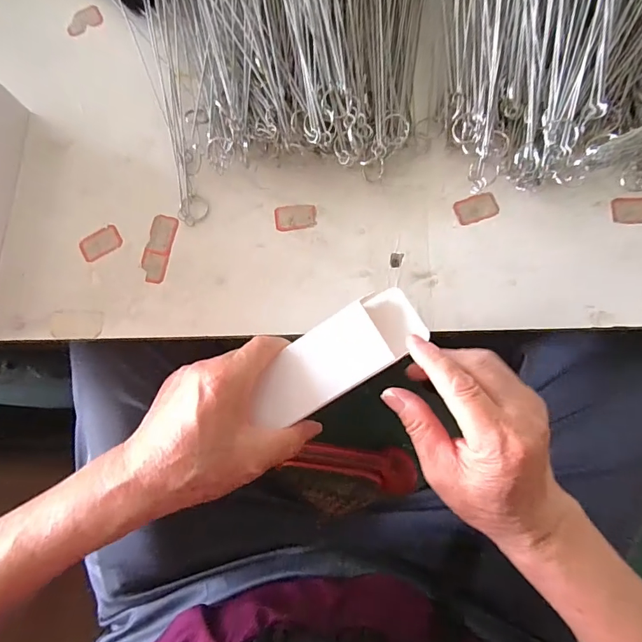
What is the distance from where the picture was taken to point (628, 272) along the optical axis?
35.3 cm

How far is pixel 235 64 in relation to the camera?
359 millimetres

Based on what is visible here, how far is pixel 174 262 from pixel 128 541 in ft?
0.833

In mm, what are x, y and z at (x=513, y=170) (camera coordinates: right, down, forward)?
(161, -126, 353)

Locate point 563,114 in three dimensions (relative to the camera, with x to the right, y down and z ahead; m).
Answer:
(0.192, -0.163, 0.334)

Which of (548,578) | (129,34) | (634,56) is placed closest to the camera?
(548,578)

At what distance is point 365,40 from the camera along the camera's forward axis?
35.6cm

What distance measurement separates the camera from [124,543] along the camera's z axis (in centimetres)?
37.1

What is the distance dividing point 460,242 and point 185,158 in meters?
0.255

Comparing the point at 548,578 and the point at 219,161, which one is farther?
the point at 219,161

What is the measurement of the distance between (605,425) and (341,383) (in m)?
0.253

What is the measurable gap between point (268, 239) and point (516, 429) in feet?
0.807

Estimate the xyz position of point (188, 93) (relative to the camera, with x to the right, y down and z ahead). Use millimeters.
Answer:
(-120, -206, 378)

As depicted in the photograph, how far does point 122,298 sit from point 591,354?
0.425m

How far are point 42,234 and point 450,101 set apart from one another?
1.260 ft

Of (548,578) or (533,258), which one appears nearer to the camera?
(548,578)

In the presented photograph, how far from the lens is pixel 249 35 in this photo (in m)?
0.356

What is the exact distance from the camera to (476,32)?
35.6 centimetres

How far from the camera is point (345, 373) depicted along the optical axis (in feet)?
0.964

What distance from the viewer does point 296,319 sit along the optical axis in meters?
0.361

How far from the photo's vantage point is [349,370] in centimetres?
29.4

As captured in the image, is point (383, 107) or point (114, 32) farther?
point (114, 32)

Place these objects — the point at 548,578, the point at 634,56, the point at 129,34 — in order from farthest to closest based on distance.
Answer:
the point at 129,34 > the point at 634,56 > the point at 548,578
